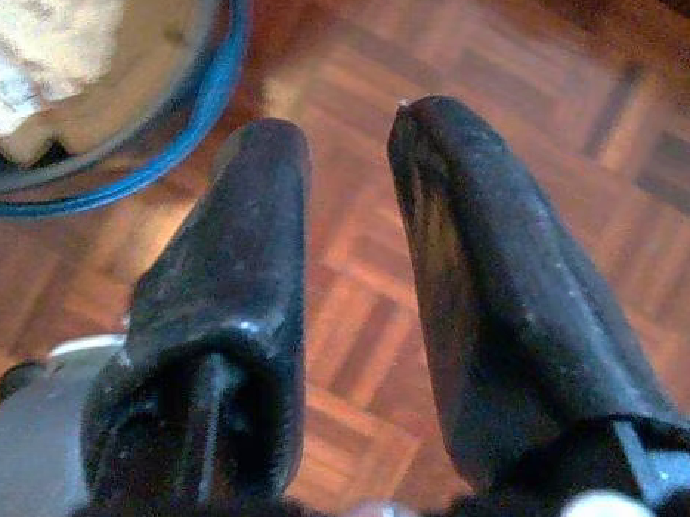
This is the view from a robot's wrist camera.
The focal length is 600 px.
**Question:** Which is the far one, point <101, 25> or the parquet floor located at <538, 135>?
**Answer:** Probably the parquet floor located at <538, 135>.

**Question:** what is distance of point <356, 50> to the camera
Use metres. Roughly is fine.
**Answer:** 0.64 metres from the camera.

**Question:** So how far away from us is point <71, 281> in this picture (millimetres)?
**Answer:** 629 millimetres, roughly.

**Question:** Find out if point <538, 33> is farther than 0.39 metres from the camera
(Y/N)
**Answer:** Y

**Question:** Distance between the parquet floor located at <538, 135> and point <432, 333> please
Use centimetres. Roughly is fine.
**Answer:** Around 66 centimetres.

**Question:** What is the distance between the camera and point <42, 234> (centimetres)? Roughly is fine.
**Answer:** Maybe 62 centimetres.

